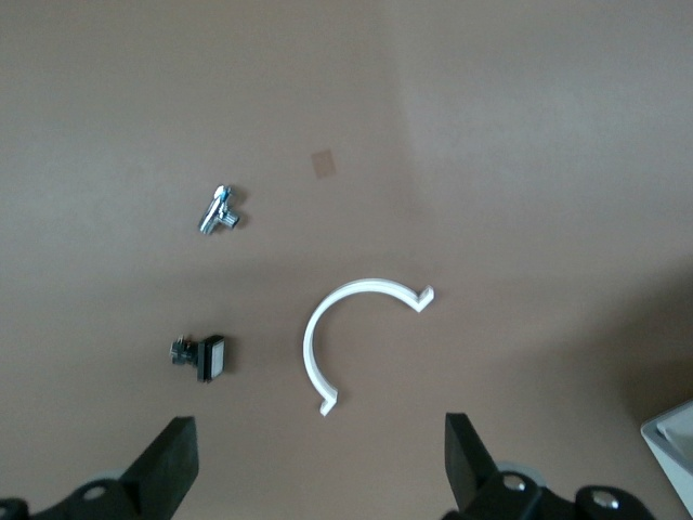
Q1. Please estimate the fingertips' distance from the white curved strip near column 391, row 287. Reply in plain English.
A1. 0.330 metres in a straight line.

